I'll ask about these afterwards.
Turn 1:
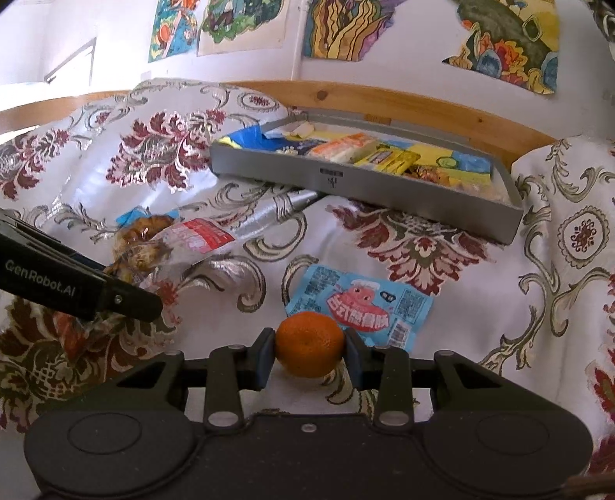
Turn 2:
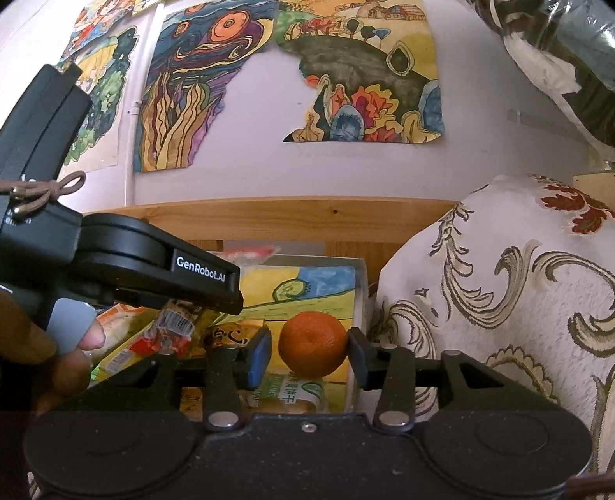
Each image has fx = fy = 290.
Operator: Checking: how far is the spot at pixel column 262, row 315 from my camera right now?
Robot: Roughly 27 cm.
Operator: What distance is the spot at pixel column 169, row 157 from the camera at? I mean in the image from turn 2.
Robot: The spot at pixel column 169, row 157 sits about 44 cm away.
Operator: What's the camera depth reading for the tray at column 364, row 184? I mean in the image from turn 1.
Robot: Depth: 26 cm.
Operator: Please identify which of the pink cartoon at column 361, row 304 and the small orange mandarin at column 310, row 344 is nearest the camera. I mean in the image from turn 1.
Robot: Closer: the small orange mandarin
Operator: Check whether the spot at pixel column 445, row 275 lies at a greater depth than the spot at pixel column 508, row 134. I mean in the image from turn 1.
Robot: No
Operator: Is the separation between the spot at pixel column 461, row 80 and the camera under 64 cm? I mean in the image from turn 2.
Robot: Yes
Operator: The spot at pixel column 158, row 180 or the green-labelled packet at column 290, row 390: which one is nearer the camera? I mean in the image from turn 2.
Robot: The green-labelled packet at column 290, row 390 sits closer.
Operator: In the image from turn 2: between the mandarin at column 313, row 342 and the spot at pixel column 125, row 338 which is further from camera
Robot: the spot at pixel column 125, row 338
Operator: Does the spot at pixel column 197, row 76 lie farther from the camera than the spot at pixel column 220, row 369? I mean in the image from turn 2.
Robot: Yes
